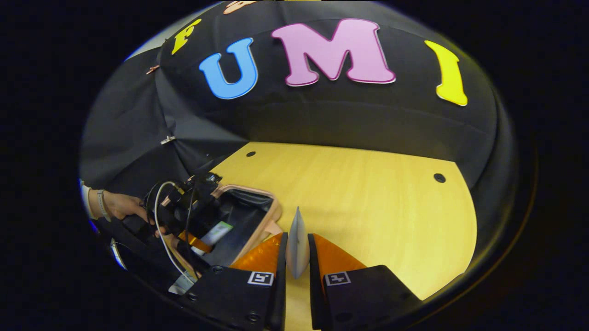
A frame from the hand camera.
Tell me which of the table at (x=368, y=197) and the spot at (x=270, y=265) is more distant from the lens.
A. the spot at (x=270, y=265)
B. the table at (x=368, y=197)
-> B.
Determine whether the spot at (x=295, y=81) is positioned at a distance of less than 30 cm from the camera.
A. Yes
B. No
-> B.
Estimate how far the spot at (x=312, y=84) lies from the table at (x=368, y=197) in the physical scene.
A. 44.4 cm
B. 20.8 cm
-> A.
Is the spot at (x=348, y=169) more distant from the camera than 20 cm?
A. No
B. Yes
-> B.
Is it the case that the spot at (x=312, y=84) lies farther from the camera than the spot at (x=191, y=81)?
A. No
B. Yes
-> A.
